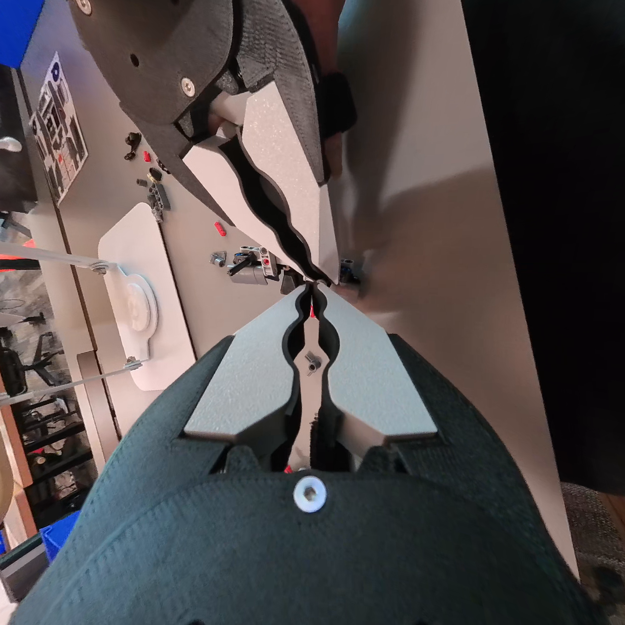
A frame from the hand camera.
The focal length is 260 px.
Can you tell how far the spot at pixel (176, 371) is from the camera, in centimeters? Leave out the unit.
32.6
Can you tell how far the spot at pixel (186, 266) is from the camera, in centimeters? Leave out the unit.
28.8
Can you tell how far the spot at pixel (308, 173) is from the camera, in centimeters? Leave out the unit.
11.4
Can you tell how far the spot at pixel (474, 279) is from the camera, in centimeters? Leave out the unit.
15.0
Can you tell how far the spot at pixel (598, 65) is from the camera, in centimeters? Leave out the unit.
10.9
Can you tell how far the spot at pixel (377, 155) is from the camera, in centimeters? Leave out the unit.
16.7
